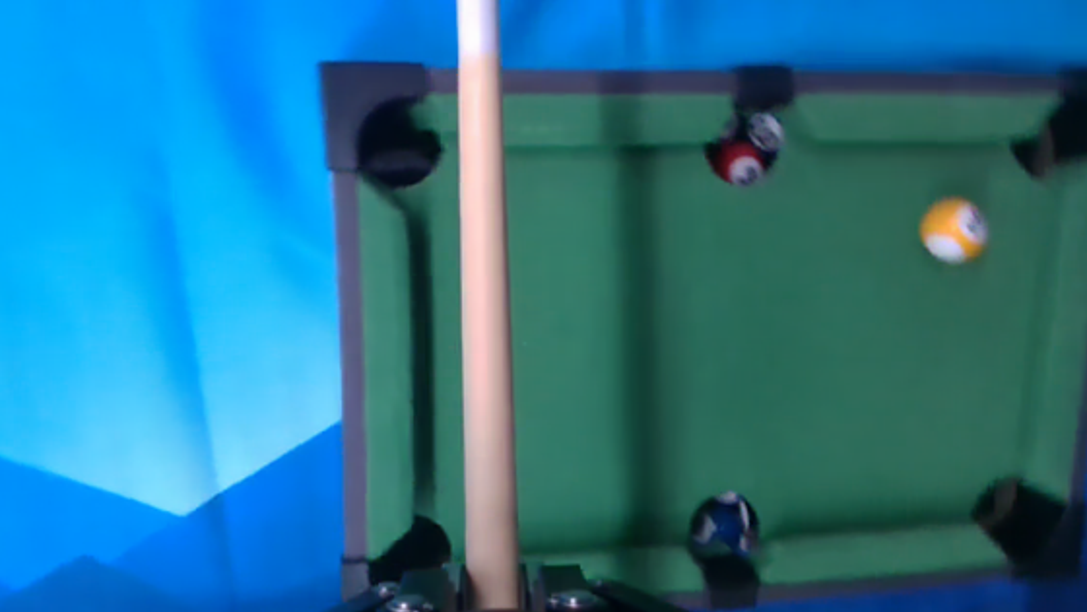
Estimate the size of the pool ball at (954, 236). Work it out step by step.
Physical size ≈ 2.7 cm
Opposite edges: (954, 199), (954, 263)
Size in the image = 263 − 199 = 64 px
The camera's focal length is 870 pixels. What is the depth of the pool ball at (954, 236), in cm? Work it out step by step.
Distance = focal length × physical size ÷ size in the image = 870 × 2.7 ÷ 64 = 36.7 cm
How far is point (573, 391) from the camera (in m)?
0.384
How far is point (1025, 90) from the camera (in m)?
0.374
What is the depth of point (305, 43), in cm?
38.5
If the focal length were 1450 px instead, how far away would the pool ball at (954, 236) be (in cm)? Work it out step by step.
Distance = focal length × physical size ÷ size in the image = 1450 × 2.7 ÷ 64 = 61.2 cm
